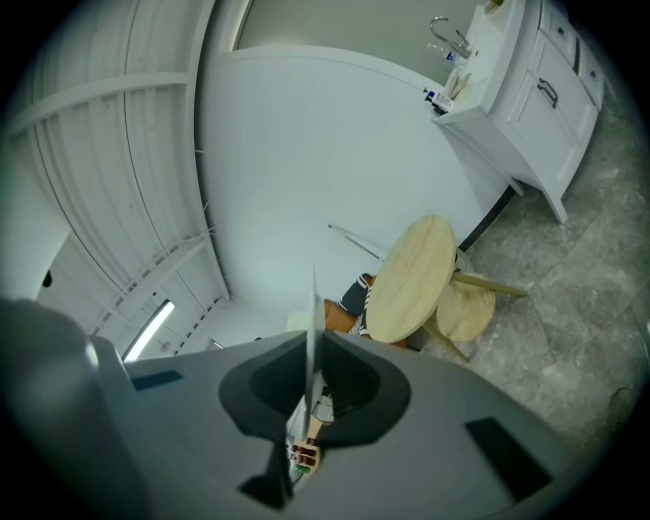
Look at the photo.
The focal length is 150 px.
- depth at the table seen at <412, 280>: 0.50 m
